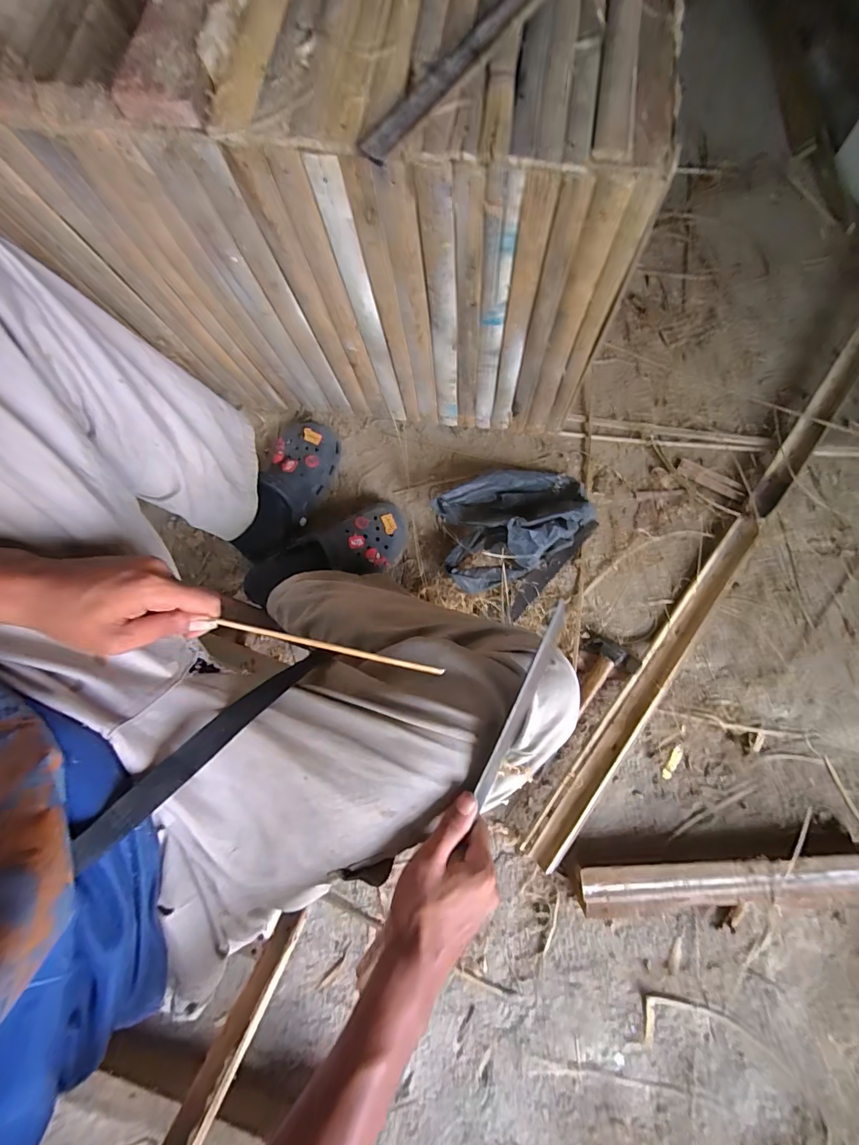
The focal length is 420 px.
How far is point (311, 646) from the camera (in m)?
0.356
